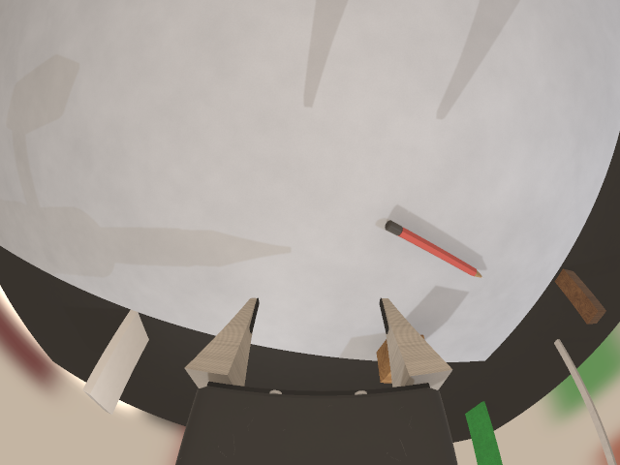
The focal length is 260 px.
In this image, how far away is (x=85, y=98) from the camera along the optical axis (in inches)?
5.56

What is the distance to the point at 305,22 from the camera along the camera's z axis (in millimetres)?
122

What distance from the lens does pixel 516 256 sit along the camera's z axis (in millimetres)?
199

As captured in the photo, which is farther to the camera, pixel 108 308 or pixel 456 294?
pixel 108 308

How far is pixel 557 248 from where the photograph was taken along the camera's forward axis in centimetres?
19.2

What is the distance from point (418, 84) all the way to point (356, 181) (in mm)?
79

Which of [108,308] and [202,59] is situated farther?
[108,308]

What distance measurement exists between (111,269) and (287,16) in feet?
0.964

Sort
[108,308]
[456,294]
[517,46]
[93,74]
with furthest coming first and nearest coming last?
[108,308] > [456,294] > [93,74] > [517,46]

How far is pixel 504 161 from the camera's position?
156 millimetres

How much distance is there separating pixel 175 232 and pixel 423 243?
0.202m

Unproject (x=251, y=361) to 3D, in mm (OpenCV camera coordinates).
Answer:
(-420, 928, 1692)

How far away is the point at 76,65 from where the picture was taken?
0.125 meters

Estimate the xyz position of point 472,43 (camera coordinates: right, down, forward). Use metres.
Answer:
(0.107, -0.125, 0.117)

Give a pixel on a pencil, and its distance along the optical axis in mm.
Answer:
(430, 247), 189 mm

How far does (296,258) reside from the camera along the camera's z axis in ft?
0.688

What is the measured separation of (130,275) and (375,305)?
257mm

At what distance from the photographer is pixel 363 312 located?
0.784 ft
